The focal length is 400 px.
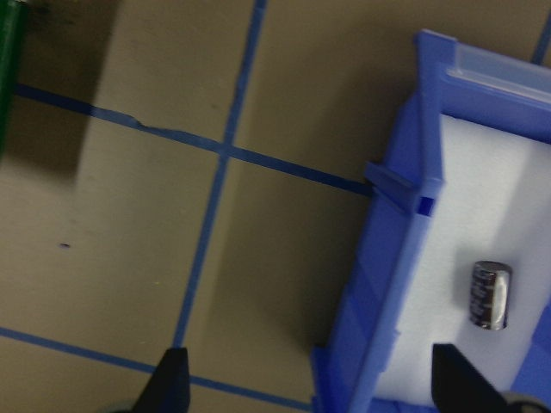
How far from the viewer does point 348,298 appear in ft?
1.231

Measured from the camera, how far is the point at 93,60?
1.109 ft

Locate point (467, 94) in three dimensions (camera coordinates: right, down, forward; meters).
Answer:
(0.136, -0.080, 0.288)

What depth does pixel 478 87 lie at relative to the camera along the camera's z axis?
0.274 meters

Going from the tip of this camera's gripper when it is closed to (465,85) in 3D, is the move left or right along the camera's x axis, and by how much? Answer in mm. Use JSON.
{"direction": "right", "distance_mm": 117}

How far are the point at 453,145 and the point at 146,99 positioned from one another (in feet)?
0.893

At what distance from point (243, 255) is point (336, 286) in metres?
0.097

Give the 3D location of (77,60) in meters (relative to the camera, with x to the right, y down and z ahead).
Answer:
(-0.173, -0.122, 0.338)

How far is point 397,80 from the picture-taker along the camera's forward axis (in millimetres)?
347

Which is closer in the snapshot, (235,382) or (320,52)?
(320,52)

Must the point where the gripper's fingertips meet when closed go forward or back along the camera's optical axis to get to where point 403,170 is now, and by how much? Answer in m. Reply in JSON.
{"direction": "forward", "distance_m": 0.151}

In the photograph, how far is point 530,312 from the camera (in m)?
0.390

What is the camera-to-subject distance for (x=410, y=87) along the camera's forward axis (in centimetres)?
34.8

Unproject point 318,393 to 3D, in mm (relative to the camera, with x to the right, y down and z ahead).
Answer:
(33, 168, 351)

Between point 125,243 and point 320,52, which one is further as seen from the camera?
point 125,243

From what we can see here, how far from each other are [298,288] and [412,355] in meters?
0.136

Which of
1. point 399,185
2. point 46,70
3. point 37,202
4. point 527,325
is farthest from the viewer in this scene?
point 527,325

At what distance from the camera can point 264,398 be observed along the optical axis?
42.2 centimetres

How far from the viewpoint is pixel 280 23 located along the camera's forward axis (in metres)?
0.334

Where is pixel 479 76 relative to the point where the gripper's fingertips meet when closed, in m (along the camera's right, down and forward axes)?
(0.123, -0.146, 0.108)

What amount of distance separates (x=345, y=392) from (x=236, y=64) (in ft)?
0.931

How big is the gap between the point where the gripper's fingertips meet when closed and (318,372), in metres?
0.237

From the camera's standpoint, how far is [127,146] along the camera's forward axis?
35.6cm

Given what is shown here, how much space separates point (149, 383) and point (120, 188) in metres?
0.277

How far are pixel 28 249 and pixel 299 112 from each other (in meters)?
0.287

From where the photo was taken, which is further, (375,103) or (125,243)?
(125,243)

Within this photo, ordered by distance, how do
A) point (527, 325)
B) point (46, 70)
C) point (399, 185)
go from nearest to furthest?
point (399, 185)
point (46, 70)
point (527, 325)
